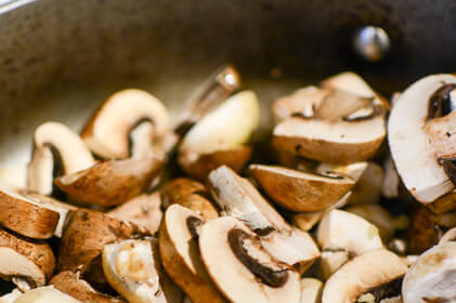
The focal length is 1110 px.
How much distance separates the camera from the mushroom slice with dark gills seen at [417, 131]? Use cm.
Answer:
The estimated depth of the mushroom slice with dark gills seen at [417, 131] from the camera is 38.0cm.
